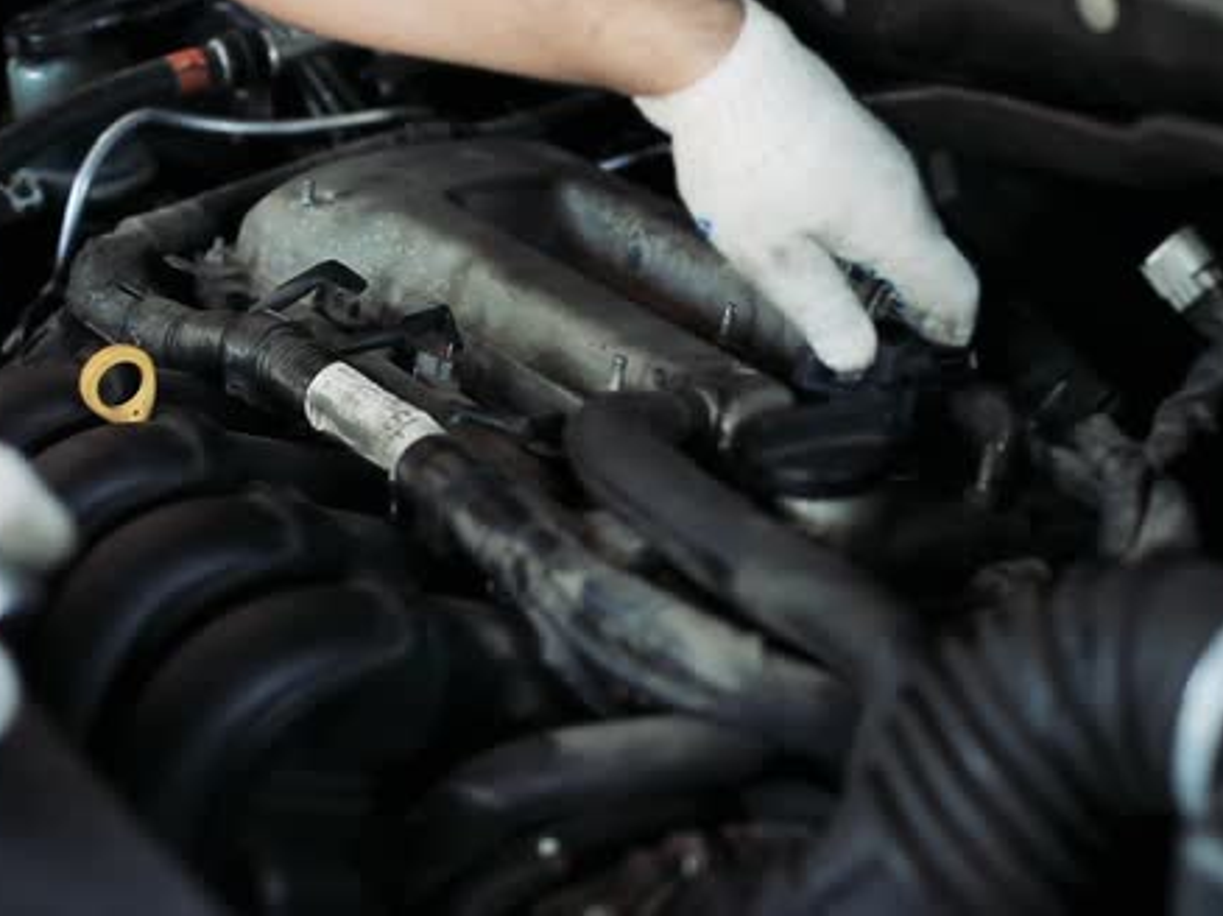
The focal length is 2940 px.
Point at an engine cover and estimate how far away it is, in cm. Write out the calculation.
Location: (523, 263)
Edge pixels: (261, 202), (797, 336)
Span in pixels = √((797 − 261)² + (336 − 202)²) = 552 px
Real span ≈ 28.0 cm
Distance from the camera = focal length × real span ÷ span in pixels = 2940 × 28.0 ÷ 552 = 149.1 cm
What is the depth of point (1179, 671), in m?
1.010
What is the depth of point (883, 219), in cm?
137.0
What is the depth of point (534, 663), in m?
1.205
